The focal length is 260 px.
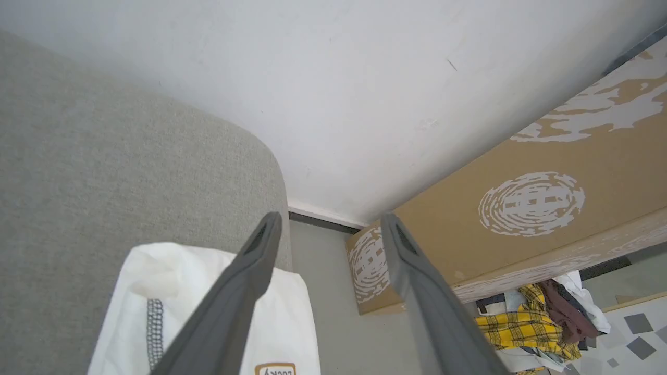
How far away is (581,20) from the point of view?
43.5cm

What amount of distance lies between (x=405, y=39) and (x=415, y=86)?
0.095 m

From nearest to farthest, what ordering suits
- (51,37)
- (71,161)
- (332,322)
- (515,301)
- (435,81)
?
(71,161)
(51,37)
(435,81)
(332,322)
(515,301)

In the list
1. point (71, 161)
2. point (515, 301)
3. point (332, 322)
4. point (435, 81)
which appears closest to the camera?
point (71, 161)

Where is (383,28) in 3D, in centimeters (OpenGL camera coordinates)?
(8.2, 29.1, -41.3)

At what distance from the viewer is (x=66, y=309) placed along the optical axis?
0.155 m

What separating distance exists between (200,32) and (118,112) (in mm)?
205

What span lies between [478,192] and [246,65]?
1.780 ft

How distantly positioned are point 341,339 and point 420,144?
1.858 ft

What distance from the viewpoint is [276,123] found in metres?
0.528

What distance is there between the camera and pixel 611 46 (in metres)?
0.481

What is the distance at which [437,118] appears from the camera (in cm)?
57.8

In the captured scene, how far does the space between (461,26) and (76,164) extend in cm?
55.0

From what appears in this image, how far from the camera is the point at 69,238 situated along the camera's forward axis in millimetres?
175

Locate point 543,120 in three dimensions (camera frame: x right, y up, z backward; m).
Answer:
(0.437, 0.182, -0.521)

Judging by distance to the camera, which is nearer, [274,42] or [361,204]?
[274,42]

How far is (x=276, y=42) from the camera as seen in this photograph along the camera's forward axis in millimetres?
407

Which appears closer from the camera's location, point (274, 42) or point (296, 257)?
point (274, 42)

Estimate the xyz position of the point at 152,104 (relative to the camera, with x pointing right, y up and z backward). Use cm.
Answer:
(-21.0, 12.0, -29.4)

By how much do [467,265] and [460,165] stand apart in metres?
0.301

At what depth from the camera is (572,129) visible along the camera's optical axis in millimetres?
475

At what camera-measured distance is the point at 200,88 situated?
44.1 cm

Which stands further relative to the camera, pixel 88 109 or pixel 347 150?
pixel 347 150
